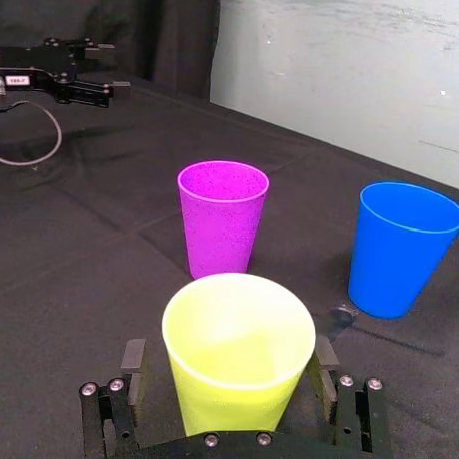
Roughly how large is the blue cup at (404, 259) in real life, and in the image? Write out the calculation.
Physical size ≈ 9.5 cm
Edge pixels: (396, 317), (415, 185)
Size in the image = √((415 − 396)² + (317 − 185)²) = 133 px
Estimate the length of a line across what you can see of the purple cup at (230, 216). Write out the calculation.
Physical size ≈ 5.6 cm
Edge pixels: (183, 222), (262, 212)
Size in the image = √((262 − 183)² + (222 − 212)²) = 80 px
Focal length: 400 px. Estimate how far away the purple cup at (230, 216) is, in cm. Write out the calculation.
Depth = focal length × physical size ÷ size in the image = 400 × 5.6 ÷ 80 = 28.0 cm
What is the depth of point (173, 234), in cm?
36.5
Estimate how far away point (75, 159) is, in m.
0.493
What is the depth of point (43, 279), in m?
0.308
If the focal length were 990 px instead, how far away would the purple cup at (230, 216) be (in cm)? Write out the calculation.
Depth = focal length × physical size ÷ size in the image = 990 × 5.6 ÷ 80 = 69.3 cm
